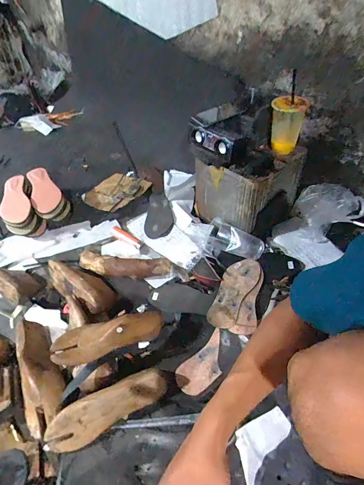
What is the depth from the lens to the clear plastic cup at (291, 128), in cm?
79.4
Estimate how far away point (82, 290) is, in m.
0.753
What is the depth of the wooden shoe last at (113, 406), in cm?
55.6
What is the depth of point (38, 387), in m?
0.587
